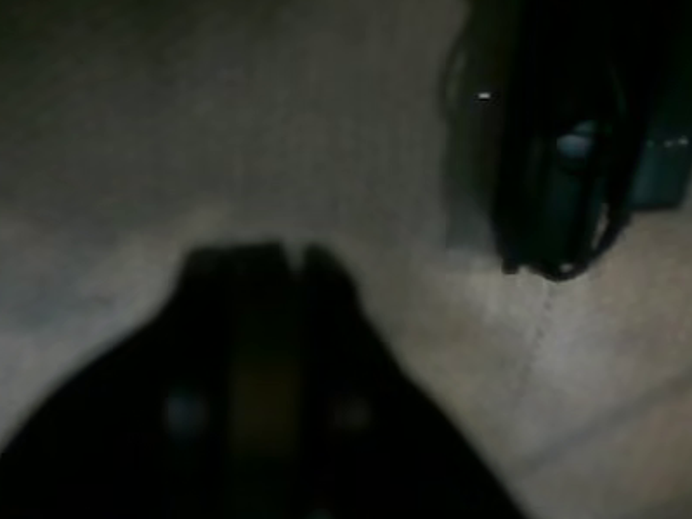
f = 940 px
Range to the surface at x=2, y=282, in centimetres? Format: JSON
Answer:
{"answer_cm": 73.4}
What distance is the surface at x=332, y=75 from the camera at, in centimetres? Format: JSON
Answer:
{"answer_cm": 64.2}
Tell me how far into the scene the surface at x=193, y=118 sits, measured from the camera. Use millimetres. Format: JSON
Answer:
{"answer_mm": 659}
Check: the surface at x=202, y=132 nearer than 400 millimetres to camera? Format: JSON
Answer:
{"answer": false}
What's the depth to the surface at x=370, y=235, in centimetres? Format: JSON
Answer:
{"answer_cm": 71.5}
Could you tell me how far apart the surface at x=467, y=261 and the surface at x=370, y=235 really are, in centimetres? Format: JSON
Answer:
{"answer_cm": 7.7}
